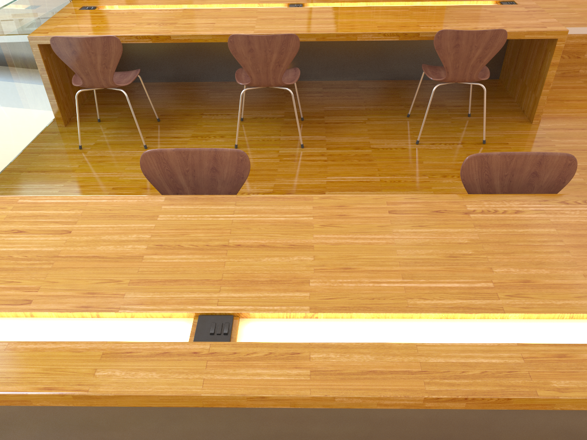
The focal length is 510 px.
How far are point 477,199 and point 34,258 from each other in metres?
1.38

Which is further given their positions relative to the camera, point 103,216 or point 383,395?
point 103,216

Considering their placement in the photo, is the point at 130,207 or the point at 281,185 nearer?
the point at 130,207

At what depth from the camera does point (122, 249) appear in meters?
1.50

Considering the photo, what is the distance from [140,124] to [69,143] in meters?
0.47

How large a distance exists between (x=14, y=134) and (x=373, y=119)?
7.39ft

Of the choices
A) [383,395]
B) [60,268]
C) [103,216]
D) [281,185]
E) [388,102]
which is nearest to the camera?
[383,395]

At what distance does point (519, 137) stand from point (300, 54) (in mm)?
1657

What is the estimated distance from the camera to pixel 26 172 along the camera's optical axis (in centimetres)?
296

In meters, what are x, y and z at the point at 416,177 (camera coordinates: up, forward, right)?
(0.24, 2.85, 0.69)

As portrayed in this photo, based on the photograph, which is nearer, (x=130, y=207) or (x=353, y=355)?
(x=353, y=355)

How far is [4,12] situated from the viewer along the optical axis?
292 cm

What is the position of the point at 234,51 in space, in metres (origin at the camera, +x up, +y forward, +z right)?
(0.92, 2.78, -0.32)

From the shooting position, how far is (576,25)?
3.70 m

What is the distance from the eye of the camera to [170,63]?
386 cm

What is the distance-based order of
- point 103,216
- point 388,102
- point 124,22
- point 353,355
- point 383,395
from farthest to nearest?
point 388,102 > point 124,22 > point 103,216 > point 353,355 > point 383,395

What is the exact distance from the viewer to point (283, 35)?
8.88ft

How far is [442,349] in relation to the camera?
3.95 feet

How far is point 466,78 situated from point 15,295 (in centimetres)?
254

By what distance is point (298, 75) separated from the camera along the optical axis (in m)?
2.99

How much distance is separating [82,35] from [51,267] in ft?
6.79

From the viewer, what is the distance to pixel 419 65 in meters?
3.83

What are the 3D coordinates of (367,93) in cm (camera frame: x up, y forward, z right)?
(93, 373, 54)
